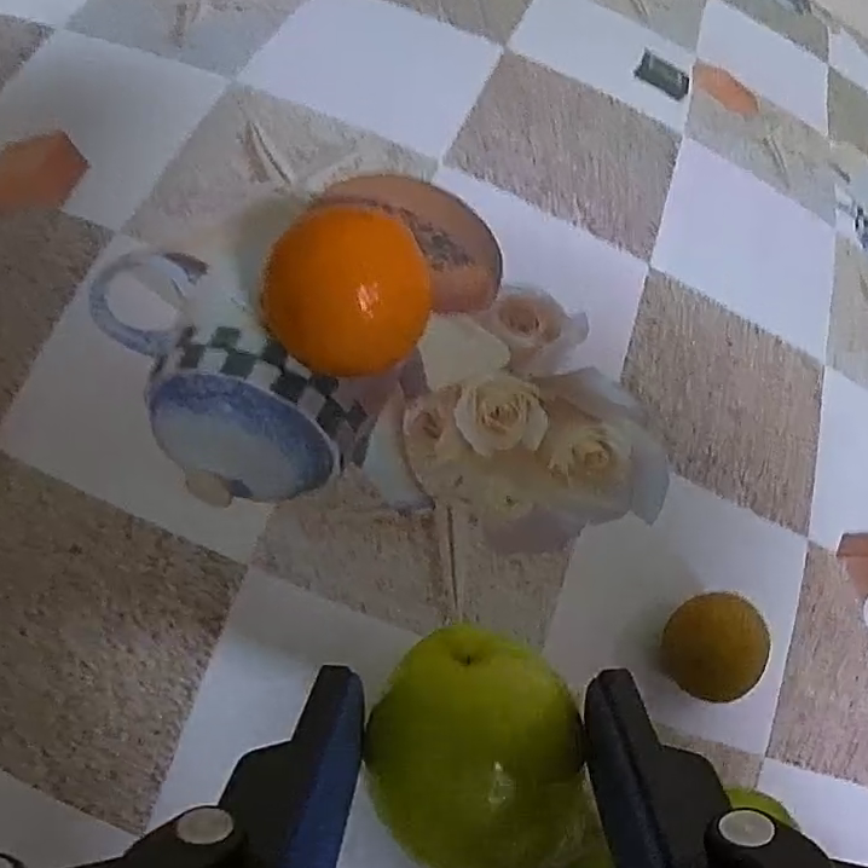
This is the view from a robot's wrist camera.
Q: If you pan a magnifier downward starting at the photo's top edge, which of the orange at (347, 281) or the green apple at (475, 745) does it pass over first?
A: the orange
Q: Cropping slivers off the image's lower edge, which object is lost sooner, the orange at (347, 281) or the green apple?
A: the green apple
